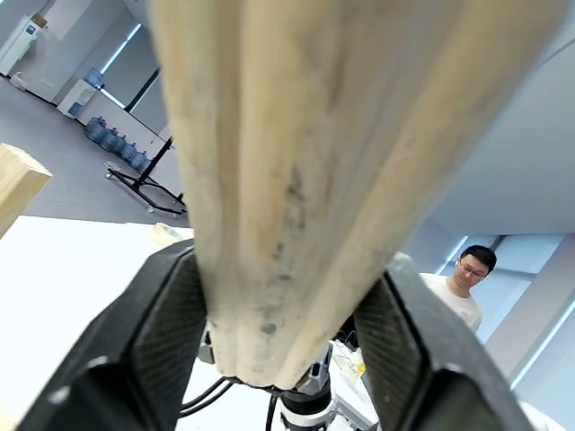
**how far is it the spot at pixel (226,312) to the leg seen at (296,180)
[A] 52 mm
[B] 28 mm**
A

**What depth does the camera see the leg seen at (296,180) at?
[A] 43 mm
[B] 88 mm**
A

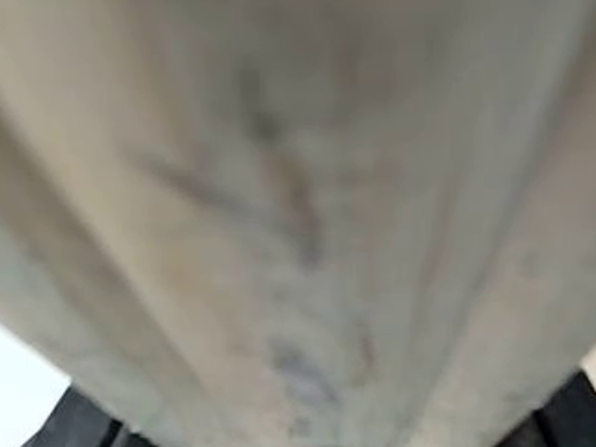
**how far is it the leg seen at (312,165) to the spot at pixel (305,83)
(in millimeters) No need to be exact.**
6 mm.

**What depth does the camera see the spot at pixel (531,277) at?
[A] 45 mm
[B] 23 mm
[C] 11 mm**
A

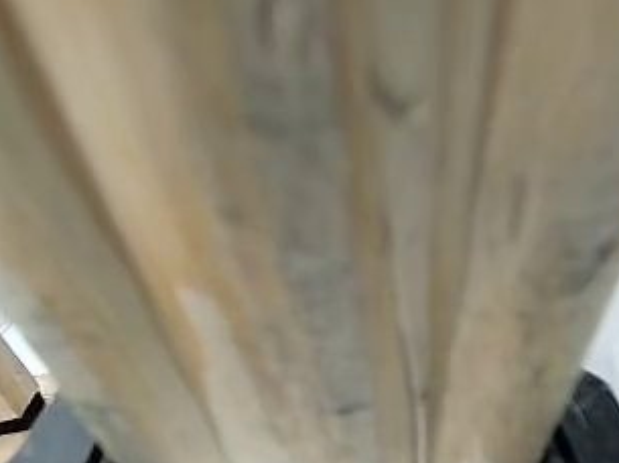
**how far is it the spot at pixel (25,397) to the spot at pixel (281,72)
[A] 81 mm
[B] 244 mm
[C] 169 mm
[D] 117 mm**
B

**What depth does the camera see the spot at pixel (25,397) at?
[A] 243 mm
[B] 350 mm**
A

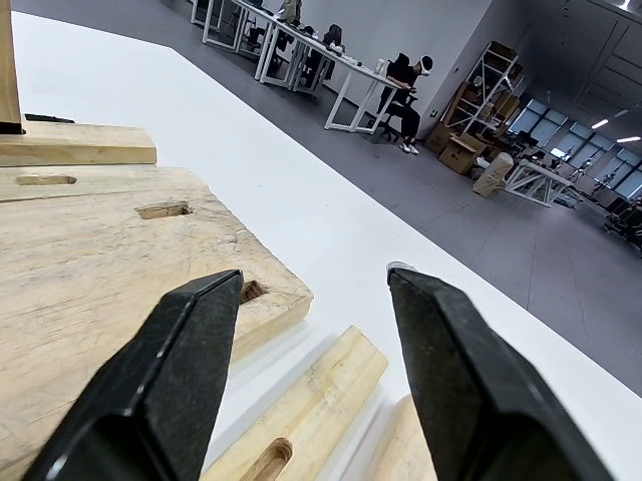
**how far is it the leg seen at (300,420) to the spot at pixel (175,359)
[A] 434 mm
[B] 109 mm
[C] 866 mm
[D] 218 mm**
B

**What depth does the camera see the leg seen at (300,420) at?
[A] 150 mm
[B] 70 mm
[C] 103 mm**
A

